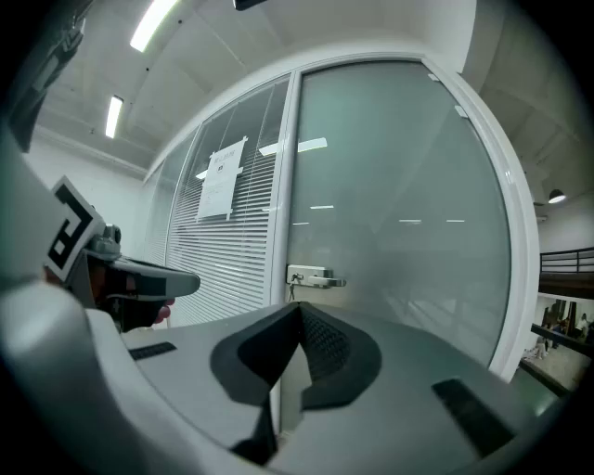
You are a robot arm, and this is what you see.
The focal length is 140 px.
**Estimate the distance from the camera to point x=264, y=195. (in m)**
Around 0.575 m.

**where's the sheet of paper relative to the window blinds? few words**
in front of them, on the glass

**Point x=375, y=244 vs point x=335, y=159: is the first one farther from the camera? Reply YES or NO.**
NO.

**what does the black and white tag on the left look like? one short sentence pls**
It's a white square with a blocky black marker pattern on it.

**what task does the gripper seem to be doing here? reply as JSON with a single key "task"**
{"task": "reaching for a door handle, probably to open the door"}

**Is the handle near x=316, y=279 in front of point x=293, y=194, as seen from the camera? Reply YES or NO.**
YES.

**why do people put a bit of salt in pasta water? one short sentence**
It seasons the pasta as it cooks.

**If I drew a straight line from point x=343, y=241 to point x=393, y=195, how long would it be (m)?**
I'd say 0.231 m.

